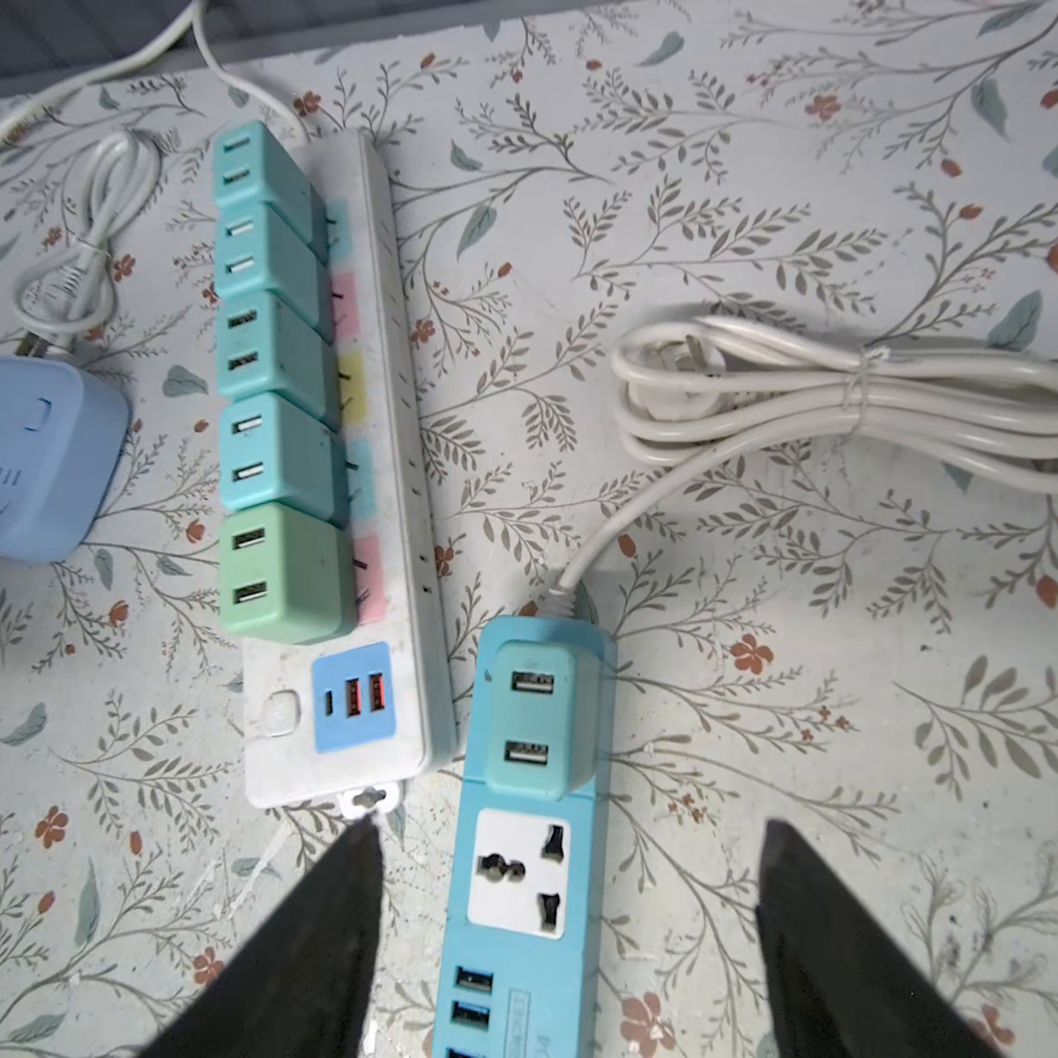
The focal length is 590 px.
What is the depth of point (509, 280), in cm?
30.2
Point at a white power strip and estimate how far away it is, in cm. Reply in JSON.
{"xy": [397, 367], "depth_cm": 27.6}
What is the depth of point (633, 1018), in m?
0.210
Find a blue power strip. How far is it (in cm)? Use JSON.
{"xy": [533, 953], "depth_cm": 19.5}
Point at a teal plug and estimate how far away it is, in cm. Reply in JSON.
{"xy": [538, 724], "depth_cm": 16.9}
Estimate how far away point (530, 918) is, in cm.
19.8
